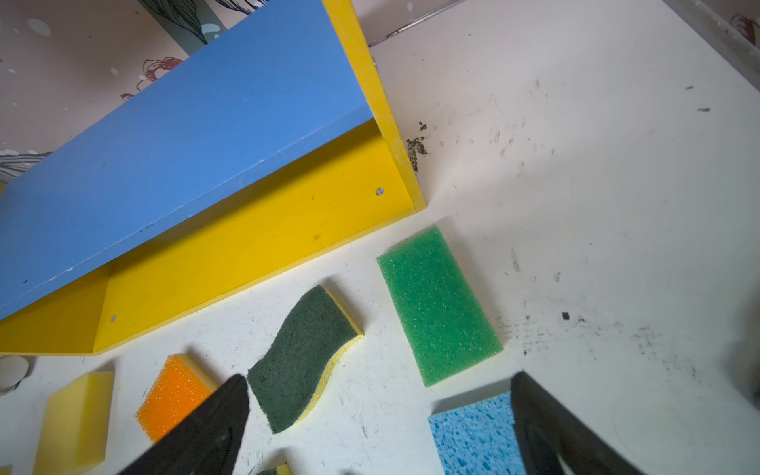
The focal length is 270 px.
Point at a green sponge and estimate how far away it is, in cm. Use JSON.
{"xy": [449, 332], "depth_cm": 21.9}
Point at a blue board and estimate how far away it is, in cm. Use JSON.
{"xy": [265, 94], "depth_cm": 21.0}
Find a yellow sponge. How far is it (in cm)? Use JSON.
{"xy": [75, 421], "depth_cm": 31.6}
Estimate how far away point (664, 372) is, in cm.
18.1
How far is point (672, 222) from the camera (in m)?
0.209
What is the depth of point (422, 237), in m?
0.257
